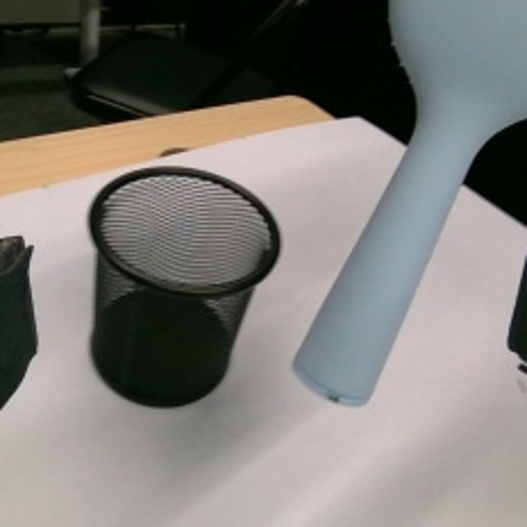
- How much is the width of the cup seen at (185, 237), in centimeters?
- I'd estimate 7.5 cm.
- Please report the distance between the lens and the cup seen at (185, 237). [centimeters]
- I'd estimate 27.8 cm.
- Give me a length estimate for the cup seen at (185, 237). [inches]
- It measures roughly 5.0 in.
